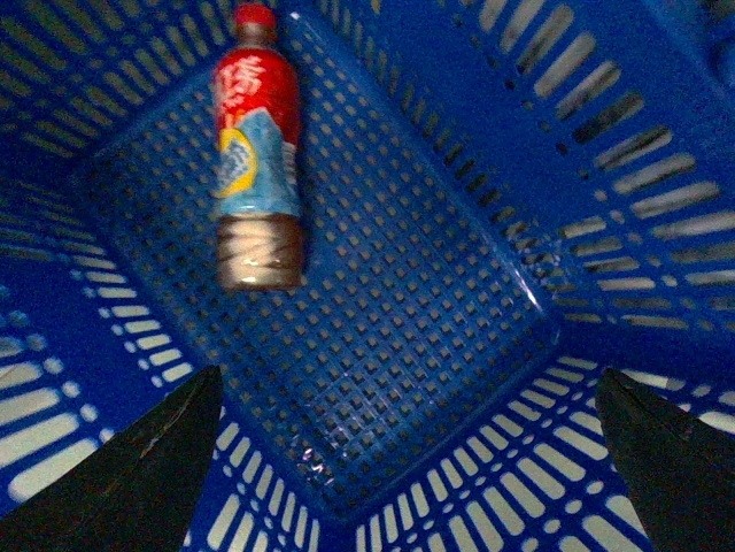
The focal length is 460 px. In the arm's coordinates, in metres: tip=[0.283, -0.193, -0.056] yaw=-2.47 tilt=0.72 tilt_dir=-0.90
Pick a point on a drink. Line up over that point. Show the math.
Drink: pixel (254, 148)
Spot straight below the gripper: (374, 376)
Gap right in the image: about -0.090 m
Gap up in the image: about 0.156 m
Image right, in the arm's axes = (cos(yaw), sin(yaw)) = (cos(-2.47), sin(-2.47)) = (-0.783, -0.622)
Image up, in the arm's axes = (-sin(yaw), cos(yaw)) = (0.622, -0.783)
Move = gap right * image right + gap up * image up = -0.090 * (-0.783, -0.622) + 0.156 * (0.622, -0.783) = (0.168, -0.066) m
Target = tip + move = (0.283, -0.193) + (0.168, -0.066) = (0.451, -0.259) m
Length of the move = sqrt(0.168^2 + (-0.066)^2) = 0.180 m
Already lined up (within 0.02 m)? 0.180 >= 0.02, so no
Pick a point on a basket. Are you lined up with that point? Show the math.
Basket: pixel (643, 229)
Spot straight below the gripper: (374, 376)
Gap right in the image: about 0.138 m
Gap up in the image: about 0.079 m
Image right, in the arm's axes = (cos(yaw), sin(yaw)) = (cos(-2.47), sin(-2.47)) = (-0.783, -0.622)
Image up, in the arm's axes = (-sin(yaw), cos(yaw)) = (0.622, -0.783)
Move = gap right * image right + gap up * image up = 0.138 * (-0.783, -0.622) + 0.079 * (0.622, -0.783) = (-0.059, -0.148) m
Target = tip + move = (0.283, -0.193) + (-0.059, -0.148) = (0.224, -0.341) m
Length of the move = sqrt((-0.059)^2 + (-0.148)^2) = 0.159 m
Lined up (within 0.02 m)? 0.159 >= 0.02, so no
